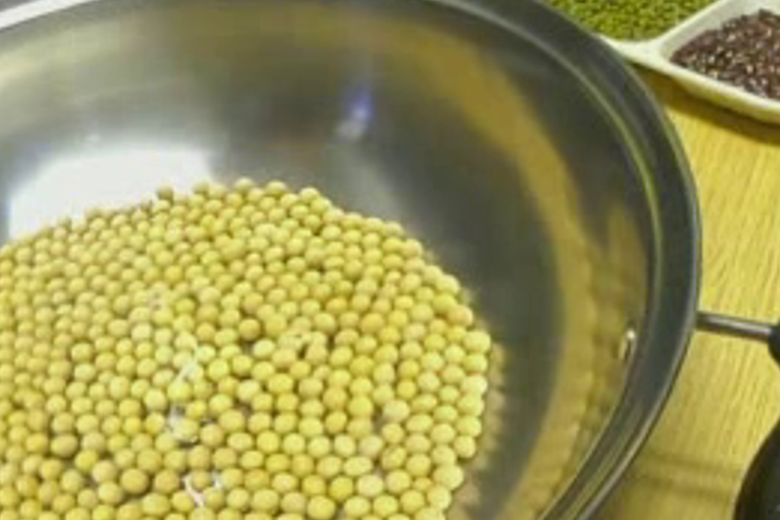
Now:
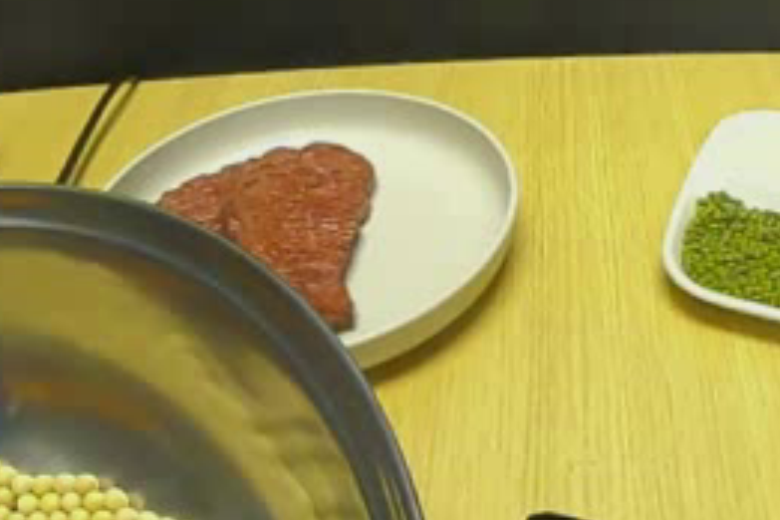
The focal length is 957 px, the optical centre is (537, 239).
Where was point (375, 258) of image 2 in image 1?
out of view
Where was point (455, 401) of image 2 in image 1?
hidden
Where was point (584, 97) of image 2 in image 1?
out of view
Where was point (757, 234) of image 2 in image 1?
out of view
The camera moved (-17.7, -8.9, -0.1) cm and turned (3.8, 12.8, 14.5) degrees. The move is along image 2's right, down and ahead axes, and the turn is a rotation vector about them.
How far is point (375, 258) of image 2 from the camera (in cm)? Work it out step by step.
Match in image 1: out of view, so can't triangulate
Estimated depth ≈ 42.9 cm
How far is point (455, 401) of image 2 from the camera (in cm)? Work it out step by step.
Match in image 1: hidden, so can't triangulate
Estimated depth ≈ 36.5 cm
